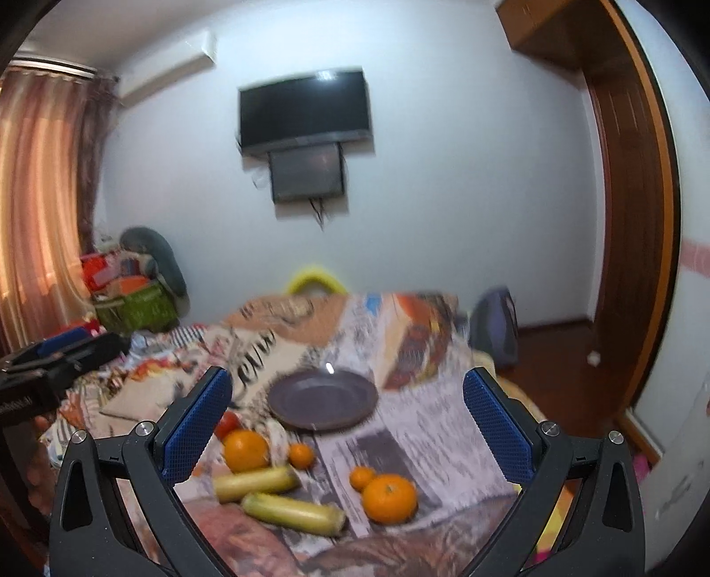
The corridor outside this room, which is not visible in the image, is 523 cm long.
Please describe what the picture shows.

The picture shows a room in which a gripper with two blue-padded fingers faces a fabric-covered surface holding a dark round plate, several orange fruits and two pale green cylindrical pieces, with a screen mounted on the wall behind.

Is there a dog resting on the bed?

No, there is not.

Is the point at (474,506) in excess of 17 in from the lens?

no

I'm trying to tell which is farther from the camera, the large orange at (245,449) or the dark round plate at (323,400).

the dark round plate

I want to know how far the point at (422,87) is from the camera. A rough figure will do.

47 in

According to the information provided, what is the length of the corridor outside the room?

523 cm

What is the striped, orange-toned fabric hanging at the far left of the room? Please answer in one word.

Curtain

